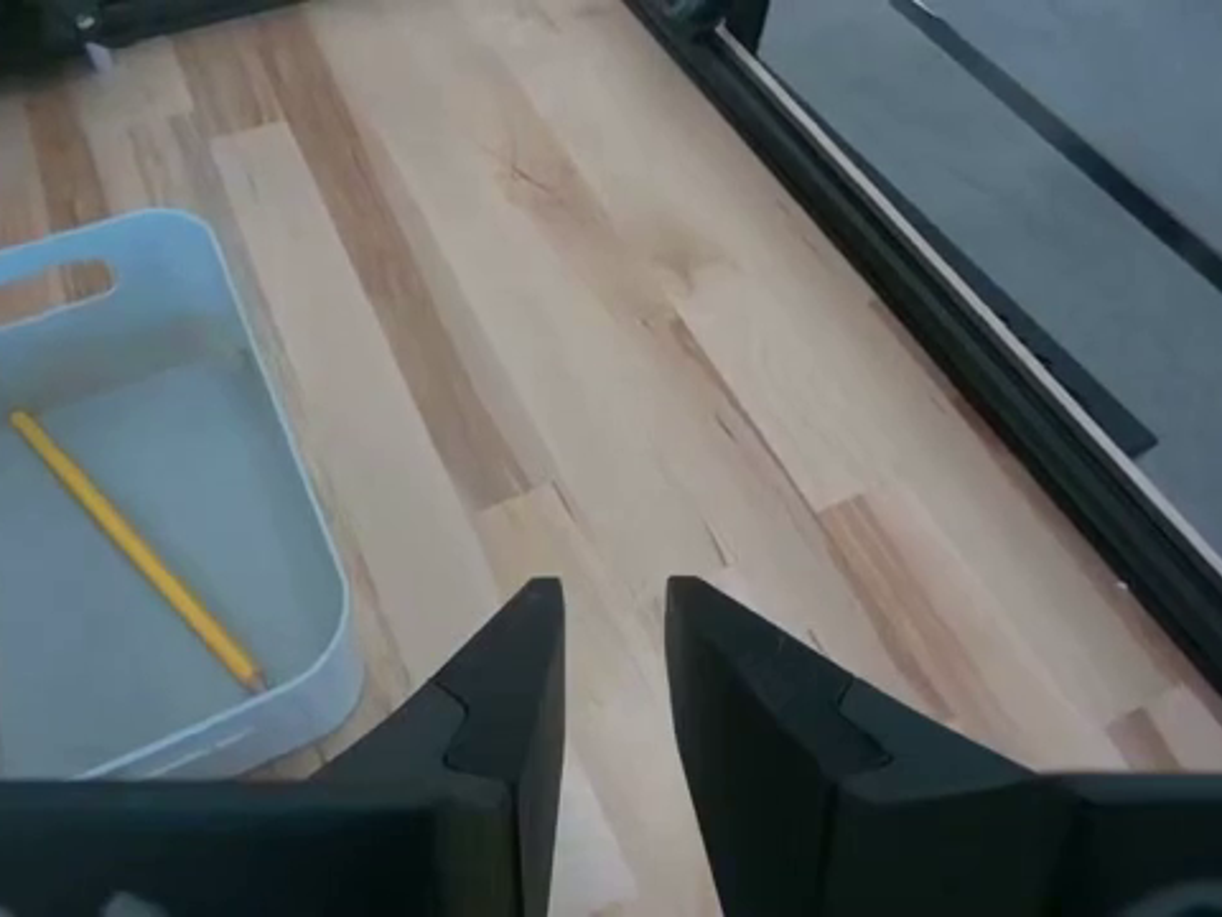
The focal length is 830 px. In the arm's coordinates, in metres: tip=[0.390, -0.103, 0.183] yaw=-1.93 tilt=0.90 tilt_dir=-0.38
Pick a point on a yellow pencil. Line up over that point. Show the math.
Yellow pencil: at (138, 548)
Spot straight below the gripper: (545, 821)
Offset right in the picture ≈ -0.159 m
Offset up in the picture ≈ 0.096 m
Picture right, in the arm's axes = (cos(yaw), sin(yaw)) = (cos(-1.93), sin(-1.93)) = (-0.352, -0.936)
Picture up, in the arm's axes = (-sin(yaw), cos(yaw)) = (0.936, -0.352)
Move = offset right × picture right + offset up × picture up = -0.159 × (-0.352, -0.936) + 0.096 × (0.936, -0.352) = (0.146, 0.115) m
New position = tip + move = (0.390, -0.103) + (0.146, 0.115) = (0.536, 0.012) m
Length of the move = √(0.146² + 0.115²) = 0.186 m
Lined up to begin with (within 0.02 m)? 0.186 ≥ 0.02, so no
